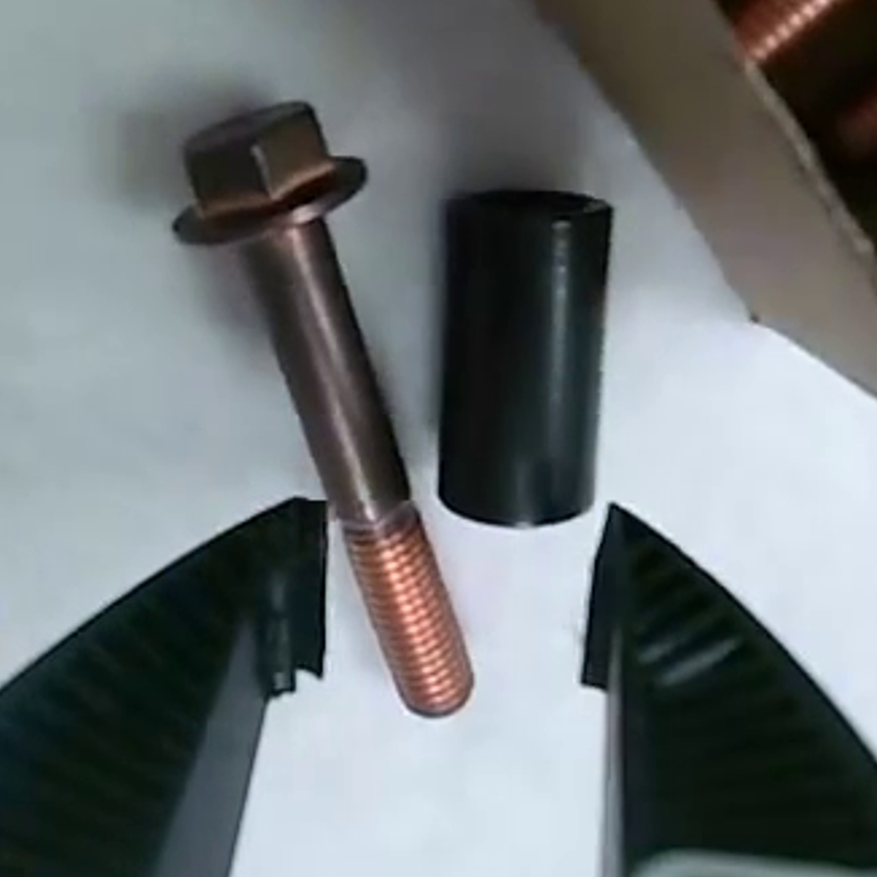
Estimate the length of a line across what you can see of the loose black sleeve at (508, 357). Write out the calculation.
Actual span ≈ 1.7 cm
Edge pixels: (443, 355), (602, 360)
Span in pixels = √((602 - 443)² + (360 - 355)²) = 159 px
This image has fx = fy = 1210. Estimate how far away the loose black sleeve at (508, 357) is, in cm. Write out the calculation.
Distance = focal length · actual span / span in pixels = 1210 · 1.7 / 159 = 12.9 cm
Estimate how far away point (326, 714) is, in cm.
15.2
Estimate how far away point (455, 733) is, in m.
0.15
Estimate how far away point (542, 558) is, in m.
0.15
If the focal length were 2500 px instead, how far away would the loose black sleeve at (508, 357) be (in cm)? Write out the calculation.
Distance = focal length · actual span / span in pixels = 2500 · 1.7 / 159 = 26.7 cm
